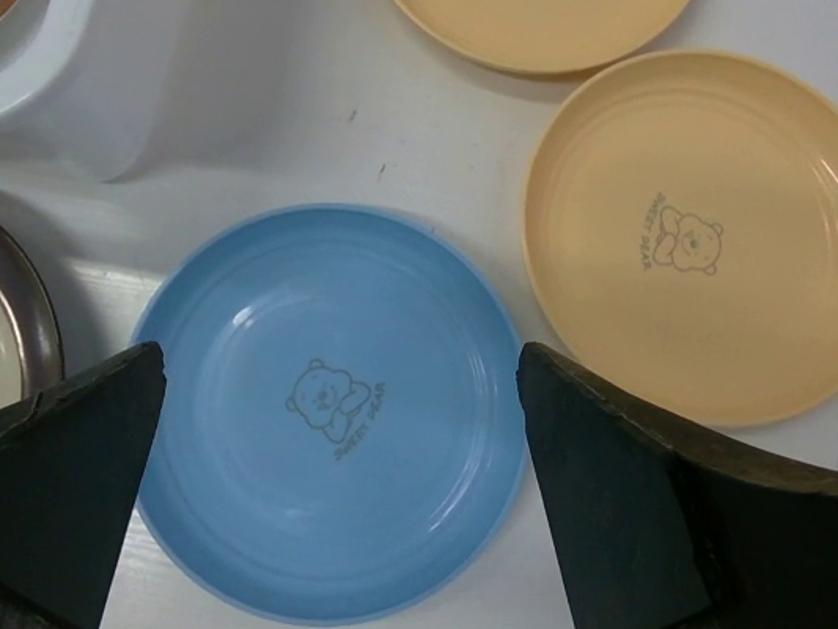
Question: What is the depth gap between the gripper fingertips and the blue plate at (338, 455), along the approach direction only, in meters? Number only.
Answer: 0.051

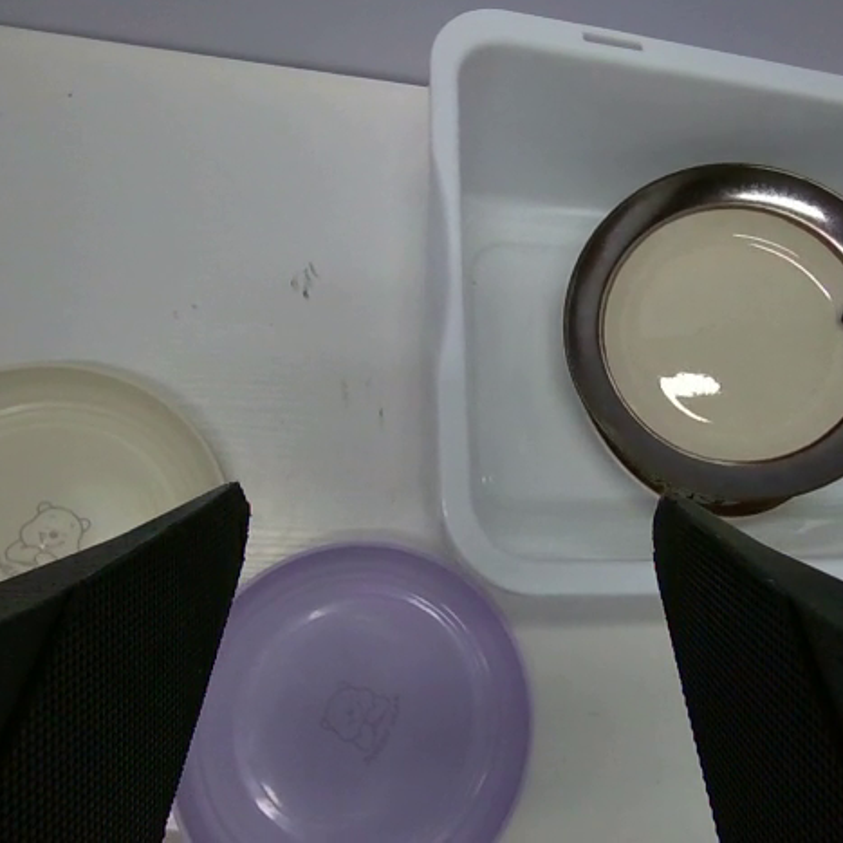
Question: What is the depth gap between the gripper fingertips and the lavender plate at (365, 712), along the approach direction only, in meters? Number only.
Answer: 0.044

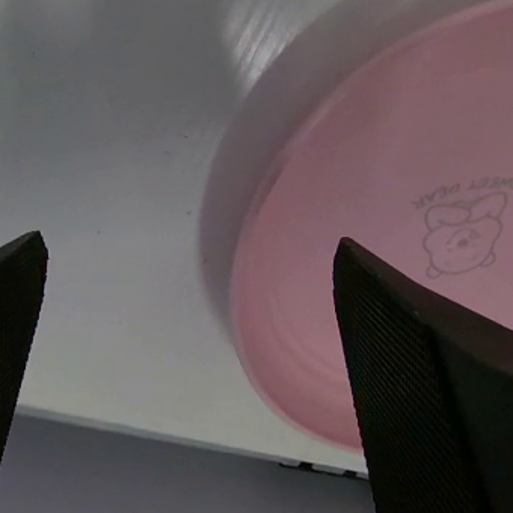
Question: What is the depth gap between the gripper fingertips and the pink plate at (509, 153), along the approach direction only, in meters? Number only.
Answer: 0.065

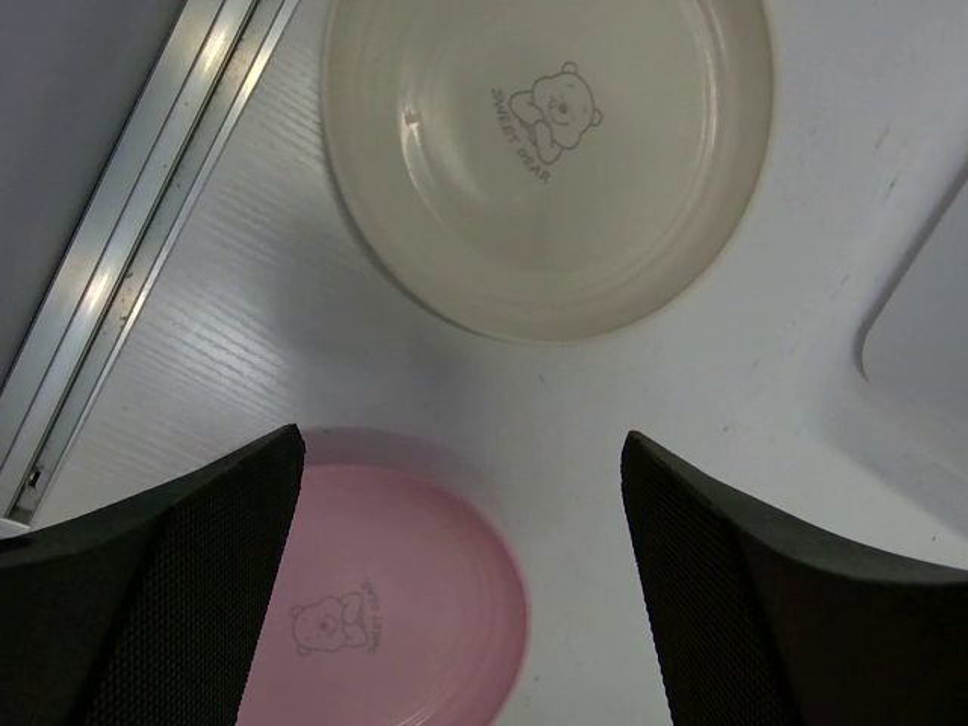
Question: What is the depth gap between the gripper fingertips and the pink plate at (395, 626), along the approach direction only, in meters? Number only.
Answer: 0.009

